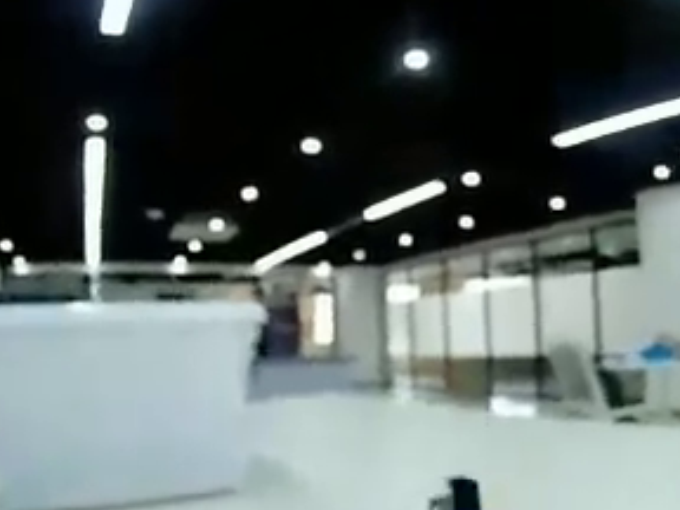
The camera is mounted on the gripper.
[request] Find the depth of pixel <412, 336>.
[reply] It's 556.1 cm away.
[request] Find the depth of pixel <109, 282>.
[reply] It's 598.9 cm away.
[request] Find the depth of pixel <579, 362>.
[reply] It's 208.4 cm away.
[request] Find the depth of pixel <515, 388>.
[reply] It's 514.5 cm away.
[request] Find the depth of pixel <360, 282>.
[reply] It's 572.7 cm away.
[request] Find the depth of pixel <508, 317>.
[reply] It's 532.5 cm away.
